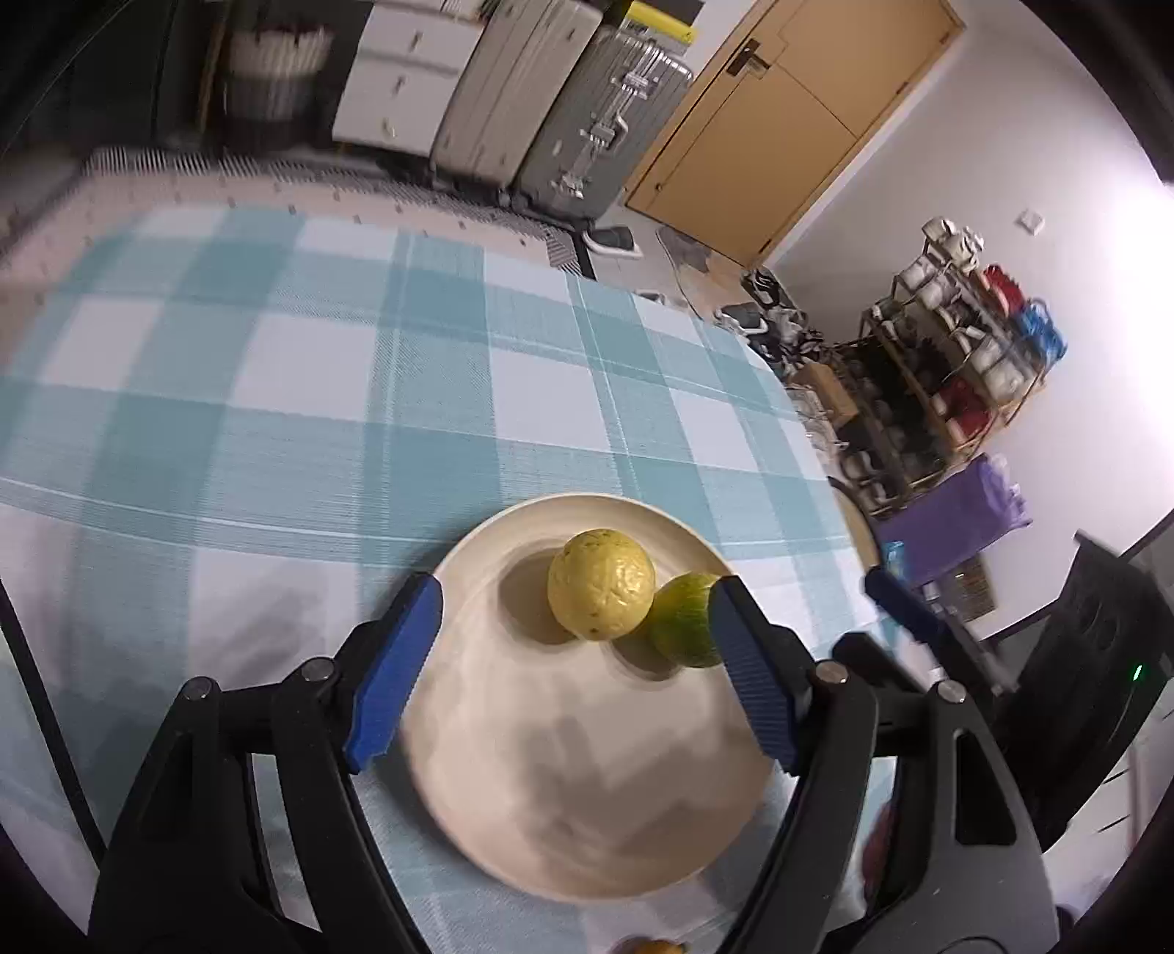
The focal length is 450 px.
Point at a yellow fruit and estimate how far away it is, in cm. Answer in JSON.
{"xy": [601, 581], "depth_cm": 18.4}
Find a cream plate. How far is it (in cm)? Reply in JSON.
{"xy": [585, 770], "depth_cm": 17.8}
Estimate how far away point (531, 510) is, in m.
0.216
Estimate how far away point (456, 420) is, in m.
0.258
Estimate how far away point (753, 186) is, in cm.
227.4
